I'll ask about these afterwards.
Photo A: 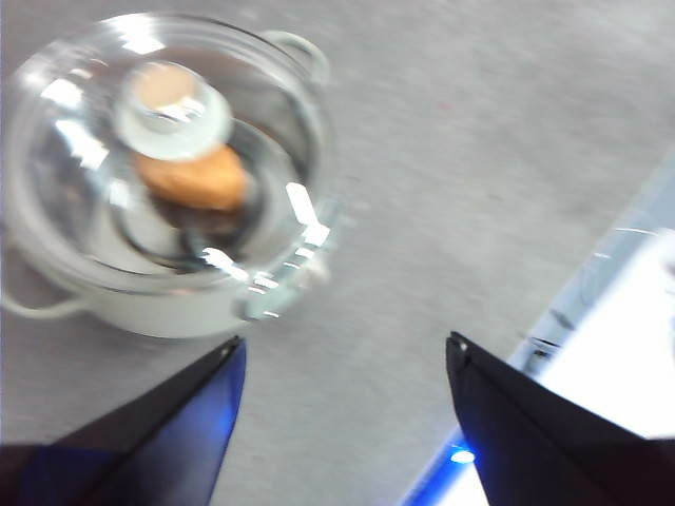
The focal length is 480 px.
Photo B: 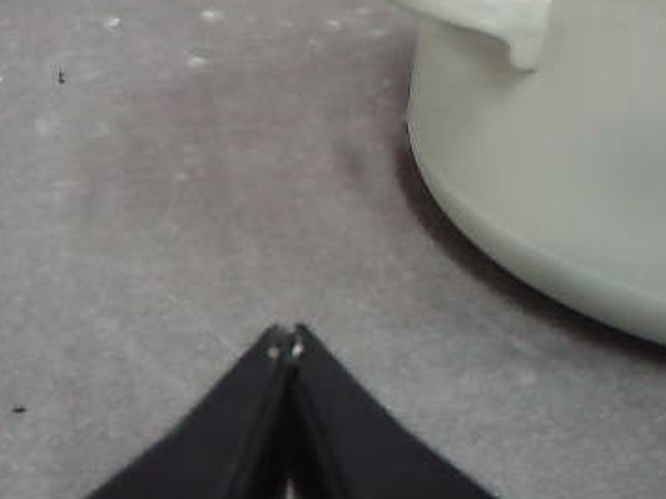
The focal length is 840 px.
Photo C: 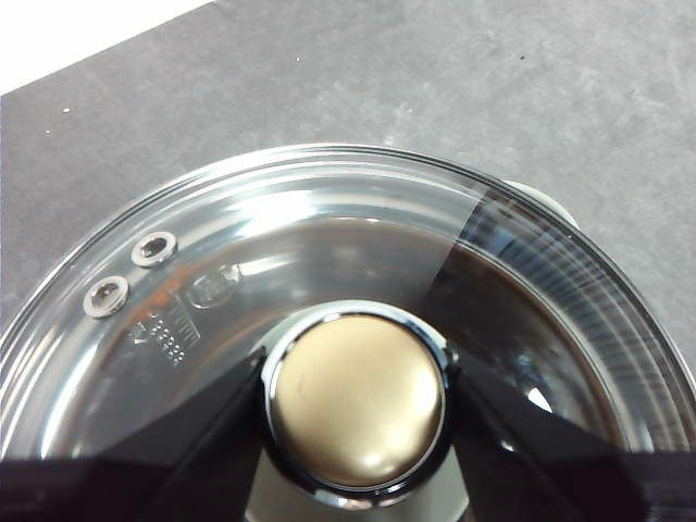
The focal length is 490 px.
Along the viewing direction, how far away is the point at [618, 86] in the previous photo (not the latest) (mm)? 243
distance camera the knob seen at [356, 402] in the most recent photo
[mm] 104
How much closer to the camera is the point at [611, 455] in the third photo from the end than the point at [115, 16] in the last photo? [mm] 441
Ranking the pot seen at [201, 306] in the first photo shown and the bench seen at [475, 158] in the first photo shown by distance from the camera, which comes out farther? bench
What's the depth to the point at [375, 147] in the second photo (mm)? 412
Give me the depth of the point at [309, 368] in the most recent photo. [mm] 107
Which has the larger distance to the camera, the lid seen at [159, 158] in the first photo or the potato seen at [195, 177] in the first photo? potato
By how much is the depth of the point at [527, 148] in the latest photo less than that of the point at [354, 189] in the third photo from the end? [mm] 81
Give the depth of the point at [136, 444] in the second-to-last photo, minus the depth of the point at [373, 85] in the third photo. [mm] -226
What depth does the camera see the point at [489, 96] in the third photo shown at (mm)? 482
